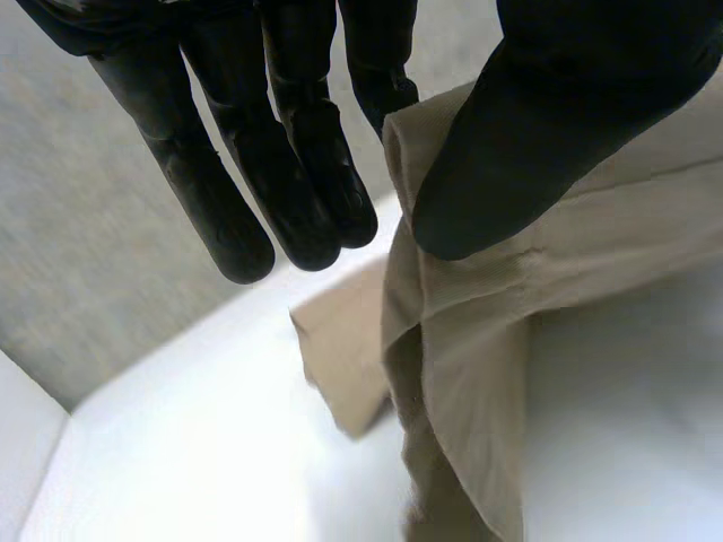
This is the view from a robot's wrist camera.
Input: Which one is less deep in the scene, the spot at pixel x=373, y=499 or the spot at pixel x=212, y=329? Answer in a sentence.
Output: The nearer to the camera, of the spot at pixel x=373, y=499 and the spot at pixel x=212, y=329, is the spot at pixel x=373, y=499.
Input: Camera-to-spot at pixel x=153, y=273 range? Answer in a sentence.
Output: The spot at pixel x=153, y=273 has a depth from the camera of 75.4 cm.
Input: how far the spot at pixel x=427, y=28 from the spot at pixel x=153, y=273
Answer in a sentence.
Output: The actual distance between the spot at pixel x=427, y=28 and the spot at pixel x=153, y=273 is close to 67.4 cm.
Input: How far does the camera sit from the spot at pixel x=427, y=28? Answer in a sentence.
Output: The spot at pixel x=427, y=28 lies at roughly 83.6 cm from the camera.
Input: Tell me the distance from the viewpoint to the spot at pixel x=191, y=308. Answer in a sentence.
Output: The z-distance from the camera to the spot at pixel x=191, y=308 is 79.1 cm.
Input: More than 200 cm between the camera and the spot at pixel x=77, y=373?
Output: No
